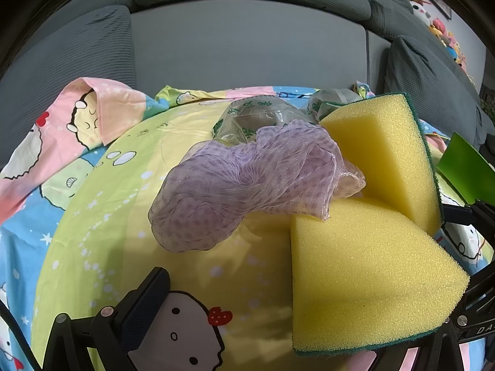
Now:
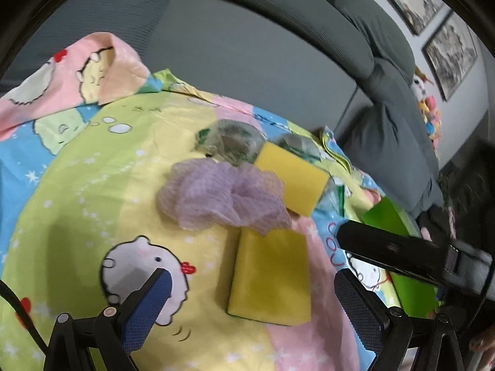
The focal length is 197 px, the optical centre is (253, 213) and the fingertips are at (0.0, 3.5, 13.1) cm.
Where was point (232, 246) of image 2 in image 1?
[283, 257]
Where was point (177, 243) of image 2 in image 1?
[201, 281]
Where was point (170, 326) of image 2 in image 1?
out of view
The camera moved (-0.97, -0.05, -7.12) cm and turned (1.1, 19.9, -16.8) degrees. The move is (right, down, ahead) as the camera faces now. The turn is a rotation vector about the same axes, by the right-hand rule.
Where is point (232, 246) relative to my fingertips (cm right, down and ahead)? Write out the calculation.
In image 1: (283, 257)
Lens distortion: small
Corrected for the turn = (283, 257) rotated by (-1.1, -19.9, 16.8) degrees = (200, 259)
Disparity in x = 200 - 232 = -32 px
Pixels from centre = 200 - 253 = -53 px
Depth = (focal length * move right - pixels from centre * move ahead) / disparity = (197 * (-0.97) - (-53) * (-7.12)) / (-32) = (-191.09 - 377.36) / (-32) = -568.45 / (-32) = 17.8 cm
Right of the camera = (x - centre x) * depth / focal length = (232 - 253) * 17.8 / 197 = -1.9 cm
Down from the camera = (y - centre y) * depth / focal length = (246 - 213) * 17.8 / 197 = 3.0 cm
Offset = (right, down, depth) - fingertips = (-1.9, 3.0, 17.8) - (0.0, 3.5, 13.1) = (-1.9, -0.5, 4.7) cm
Between the fingers? no
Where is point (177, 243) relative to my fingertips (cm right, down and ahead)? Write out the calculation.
In image 1: (201, 281)
Lens distortion: small
Corrected for the turn = (201, 281) rotated by (-1.1, -19.9, 16.8) degrees = (93, 266)
Disparity in x = 93 - 177 = -84 px
Pixels from centre = 93 - 253 = -160 px
Depth = (focal length * move right - pixels from centre * move ahead) / disparity = (197 * (-0.97) - (-160) * (-7.12)) / (-84) = (-191.09 - 1139.2) / (-84) = -1330.29 / (-84) = 15.8 cm
Right of the camera: about -6.5 cm
Down from the camera: about 2.6 cm
Offset = (right, down, depth) - fingertips = (-6.5, 2.6, 15.8) - (0.0, 3.5, 13.1) = (-6.5, -0.9, 2.7) cm
Between the fingers? no
